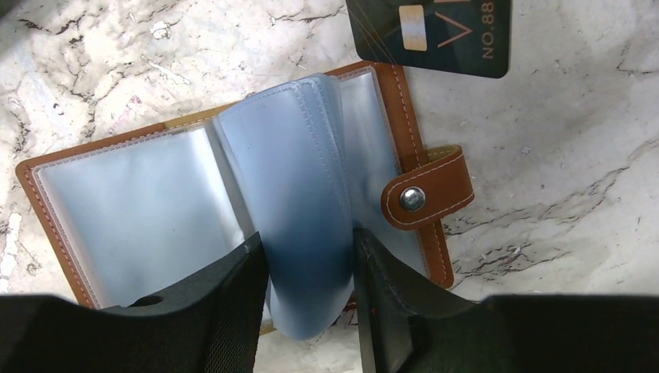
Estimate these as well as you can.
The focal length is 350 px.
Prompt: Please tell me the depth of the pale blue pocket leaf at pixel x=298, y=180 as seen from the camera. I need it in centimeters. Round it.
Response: Its depth is about 12cm.

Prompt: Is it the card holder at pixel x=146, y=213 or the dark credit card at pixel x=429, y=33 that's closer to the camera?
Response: The dark credit card is the nearer one.

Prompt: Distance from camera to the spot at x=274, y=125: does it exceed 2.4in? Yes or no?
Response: Yes

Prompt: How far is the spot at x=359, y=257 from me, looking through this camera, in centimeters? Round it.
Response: The depth is 12cm.

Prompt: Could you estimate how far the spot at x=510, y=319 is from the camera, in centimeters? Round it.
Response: Estimated at 3cm.

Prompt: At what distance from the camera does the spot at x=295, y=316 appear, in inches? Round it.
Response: Maybe 5in.

